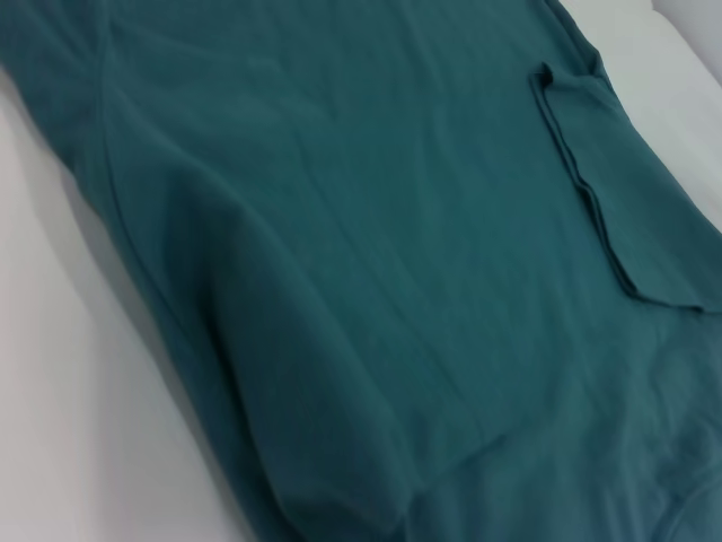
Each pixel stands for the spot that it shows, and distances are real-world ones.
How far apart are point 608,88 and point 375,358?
377mm

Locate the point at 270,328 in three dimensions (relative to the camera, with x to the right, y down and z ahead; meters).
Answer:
(-0.025, 0.016, 0.206)

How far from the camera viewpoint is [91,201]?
221 millimetres

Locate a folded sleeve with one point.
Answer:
[622,203]

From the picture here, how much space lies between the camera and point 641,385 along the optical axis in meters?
0.349

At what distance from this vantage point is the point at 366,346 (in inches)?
9.78

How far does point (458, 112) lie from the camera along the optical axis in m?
0.392

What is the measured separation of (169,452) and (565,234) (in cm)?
26.7

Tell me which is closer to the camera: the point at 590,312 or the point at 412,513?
the point at 412,513

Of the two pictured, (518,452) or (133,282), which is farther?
(518,452)

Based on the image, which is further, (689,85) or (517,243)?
(689,85)

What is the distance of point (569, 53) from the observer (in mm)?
540

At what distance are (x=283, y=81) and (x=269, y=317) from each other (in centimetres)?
14.2

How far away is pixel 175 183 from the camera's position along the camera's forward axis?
0.732 ft

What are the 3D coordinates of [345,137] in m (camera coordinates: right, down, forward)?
(-0.004, -0.063, 0.314)

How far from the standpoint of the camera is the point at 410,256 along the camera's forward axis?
29.5cm

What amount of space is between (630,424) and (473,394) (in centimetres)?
10.1

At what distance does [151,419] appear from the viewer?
20.0 cm
